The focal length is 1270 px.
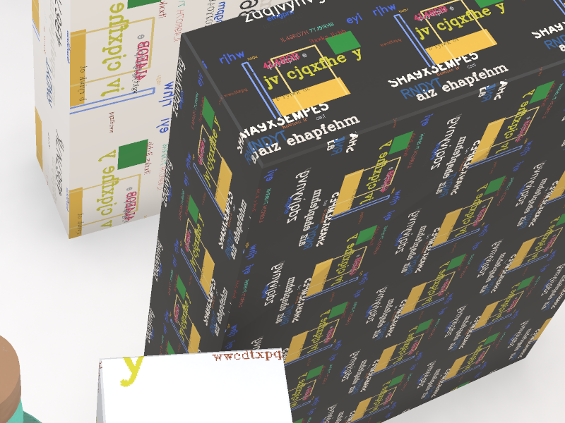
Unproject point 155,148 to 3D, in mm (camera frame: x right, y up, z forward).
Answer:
(-66, 33, 659)

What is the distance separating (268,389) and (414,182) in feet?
0.288

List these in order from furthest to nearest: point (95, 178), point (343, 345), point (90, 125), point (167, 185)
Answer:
point (95, 178), point (90, 125), point (343, 345), point (167, 185)

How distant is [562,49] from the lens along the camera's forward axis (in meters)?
0.422

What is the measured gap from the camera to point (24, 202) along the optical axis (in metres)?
0.709

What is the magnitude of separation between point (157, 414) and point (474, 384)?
29.9 centimetres

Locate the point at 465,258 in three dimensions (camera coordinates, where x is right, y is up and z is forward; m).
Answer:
(0.076, -0.019, 0.526)

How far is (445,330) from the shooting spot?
592 millimetres

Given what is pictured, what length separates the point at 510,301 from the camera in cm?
60.3

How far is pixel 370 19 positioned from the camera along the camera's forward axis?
0.417 m

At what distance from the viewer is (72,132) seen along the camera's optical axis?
61.8 cm

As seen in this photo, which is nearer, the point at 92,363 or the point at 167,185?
the point at 167,185

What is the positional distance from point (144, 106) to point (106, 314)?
0.122 m

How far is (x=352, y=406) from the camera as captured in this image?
61.7 centimetres

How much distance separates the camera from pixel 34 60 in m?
0.650

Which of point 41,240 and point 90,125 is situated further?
point 41,240

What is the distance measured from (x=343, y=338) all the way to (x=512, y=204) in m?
0.092

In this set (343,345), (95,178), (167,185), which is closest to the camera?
(167,185)

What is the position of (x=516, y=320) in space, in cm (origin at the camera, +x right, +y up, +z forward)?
(11.7, -5.4, 63.3)

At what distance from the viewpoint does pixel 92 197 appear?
674 millimetres

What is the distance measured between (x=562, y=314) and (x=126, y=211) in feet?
0.827

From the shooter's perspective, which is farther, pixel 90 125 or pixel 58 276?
pixel 58 276

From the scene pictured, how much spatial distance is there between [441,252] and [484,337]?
0.137 m
